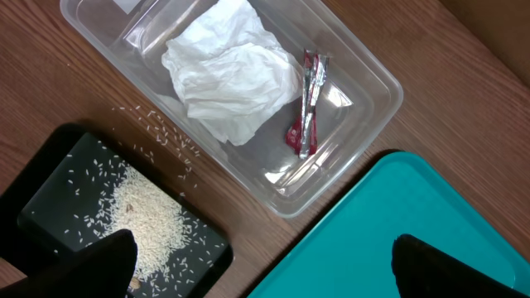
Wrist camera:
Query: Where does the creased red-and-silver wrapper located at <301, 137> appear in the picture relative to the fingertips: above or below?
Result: In the picture, the creased red-and-silver wrapper located at <301, 137> is above the fingertips.
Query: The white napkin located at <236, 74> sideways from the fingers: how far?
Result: Something like 1.5 inches to the left.
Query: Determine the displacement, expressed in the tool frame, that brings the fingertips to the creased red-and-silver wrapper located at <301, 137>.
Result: The TCP reaches the creased red-and-silver wrapper located at <301, 137> after a tool-frame translation of 1.7 inches to the right, 2.4 inches down and 9.3 inches forward.
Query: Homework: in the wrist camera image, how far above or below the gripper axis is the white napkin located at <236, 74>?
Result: Shift 0.4 inches up to line up.
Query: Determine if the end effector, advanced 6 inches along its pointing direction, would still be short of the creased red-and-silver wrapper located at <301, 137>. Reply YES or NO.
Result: YES
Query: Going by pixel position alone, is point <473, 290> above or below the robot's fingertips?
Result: Point <473, 290> appears below the robot's fingertips in the picture.
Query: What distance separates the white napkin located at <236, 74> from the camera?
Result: The white napkin located at <236, 74> sits about 12.9 inches away.
